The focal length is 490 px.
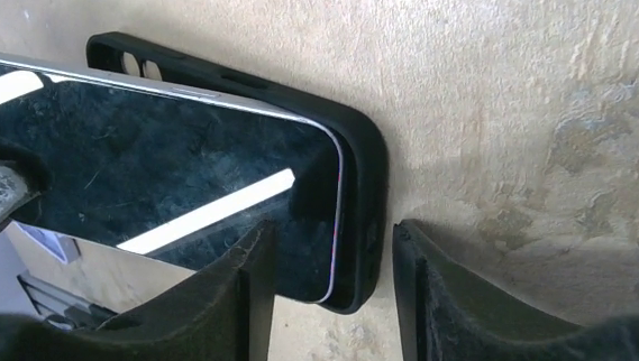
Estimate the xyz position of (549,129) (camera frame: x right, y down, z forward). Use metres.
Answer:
(0.051, -0.011, 0.106)

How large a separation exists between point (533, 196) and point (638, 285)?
3.0 cm

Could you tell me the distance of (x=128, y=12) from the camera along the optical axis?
202 mm

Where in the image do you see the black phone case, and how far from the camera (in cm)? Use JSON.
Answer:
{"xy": [362, 162], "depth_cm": 13.7}

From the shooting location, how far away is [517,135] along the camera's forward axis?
11.2cm

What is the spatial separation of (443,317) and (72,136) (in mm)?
154

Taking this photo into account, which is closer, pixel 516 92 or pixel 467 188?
pixel 516 92

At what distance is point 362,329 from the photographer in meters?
0.190

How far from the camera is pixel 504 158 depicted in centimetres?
11.7

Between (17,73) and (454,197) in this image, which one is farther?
(17,73)

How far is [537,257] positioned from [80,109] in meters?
0.154

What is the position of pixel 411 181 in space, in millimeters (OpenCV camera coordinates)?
(27, 0, 140)

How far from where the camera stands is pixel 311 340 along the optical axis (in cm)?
22.1

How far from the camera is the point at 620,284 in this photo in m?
0.111

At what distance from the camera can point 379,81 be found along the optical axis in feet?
0.435

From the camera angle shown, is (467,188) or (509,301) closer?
(509,301)

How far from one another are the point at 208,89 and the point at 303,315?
0.107 metres

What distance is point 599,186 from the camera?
0.104 meters
